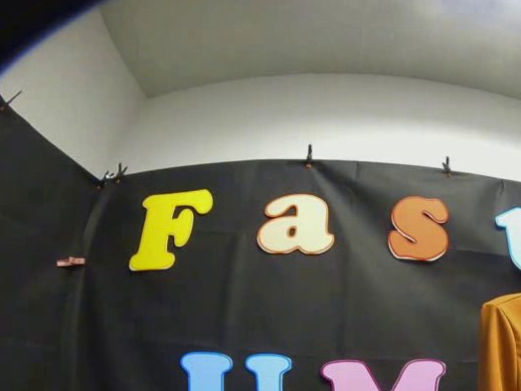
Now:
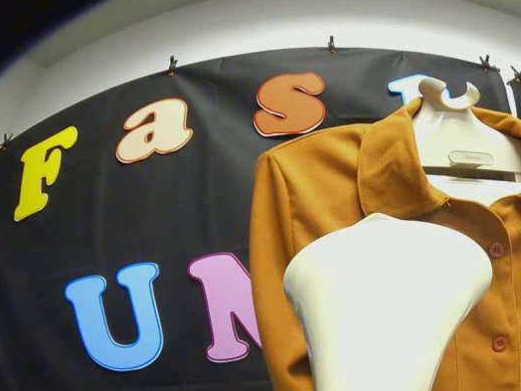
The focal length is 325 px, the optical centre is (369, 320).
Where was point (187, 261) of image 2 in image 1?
[321, 362]
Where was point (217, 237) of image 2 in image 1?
[351, 345]
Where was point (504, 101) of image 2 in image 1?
out of view
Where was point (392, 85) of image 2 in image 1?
[498, 218]
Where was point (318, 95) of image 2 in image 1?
[443, 223]
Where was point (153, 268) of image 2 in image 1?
[286, 362]
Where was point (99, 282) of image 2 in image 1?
[225, 361]
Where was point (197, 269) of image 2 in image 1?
[330, 371]
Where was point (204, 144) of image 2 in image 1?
[345, 254]
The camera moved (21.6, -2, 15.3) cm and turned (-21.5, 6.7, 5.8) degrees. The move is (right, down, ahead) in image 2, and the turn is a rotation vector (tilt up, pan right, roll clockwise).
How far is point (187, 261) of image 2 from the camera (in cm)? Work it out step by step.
Match in image 1: (321, 362)
Lens distortion: too large to triangulate
Estimated depth: about 72.1 cm
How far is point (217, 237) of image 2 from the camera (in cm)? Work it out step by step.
Match in image 1: (351, 345)
Lens distortion: too large to triangulate
Estimated depth: about 72.8 cm
